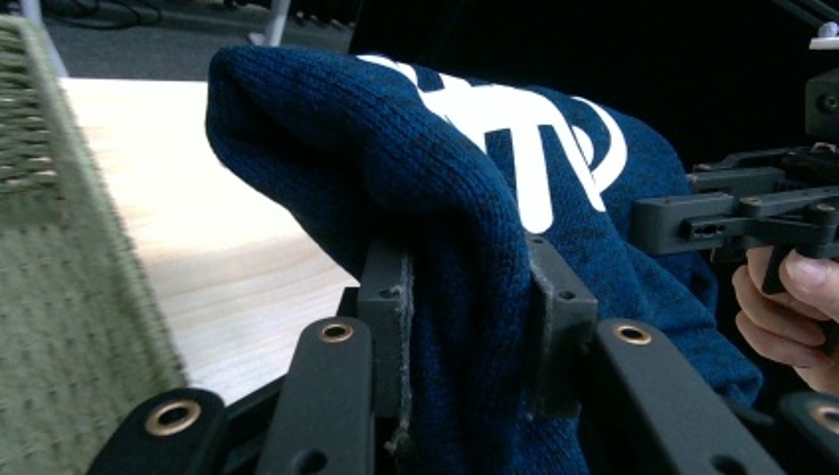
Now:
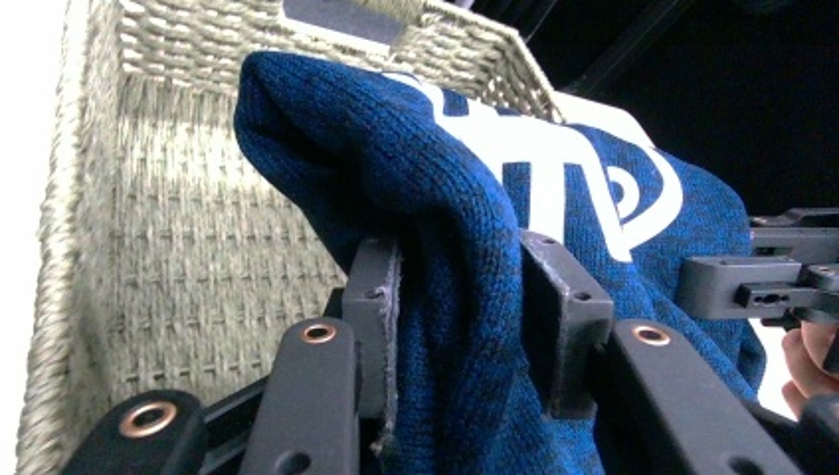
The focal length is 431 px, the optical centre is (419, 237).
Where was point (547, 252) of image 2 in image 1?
moved
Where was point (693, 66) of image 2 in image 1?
[514, 24]
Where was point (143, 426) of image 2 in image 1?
on the gripper
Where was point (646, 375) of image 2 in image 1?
on the gripper
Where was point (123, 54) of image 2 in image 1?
out of view
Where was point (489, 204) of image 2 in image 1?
moved
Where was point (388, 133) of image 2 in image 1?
moved
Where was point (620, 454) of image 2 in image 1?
on the gripper
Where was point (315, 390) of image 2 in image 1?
on the gripper
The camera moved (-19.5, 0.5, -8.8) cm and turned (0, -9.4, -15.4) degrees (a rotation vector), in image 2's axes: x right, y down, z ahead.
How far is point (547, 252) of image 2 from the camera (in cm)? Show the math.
Same point in image 1: it moved, so can't triangulate
Depth ≈ 9.1 cm
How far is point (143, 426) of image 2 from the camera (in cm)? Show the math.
Same point in image 1: it moves with the camera, so can't triangulate
Depth ≈ 5.5 cm
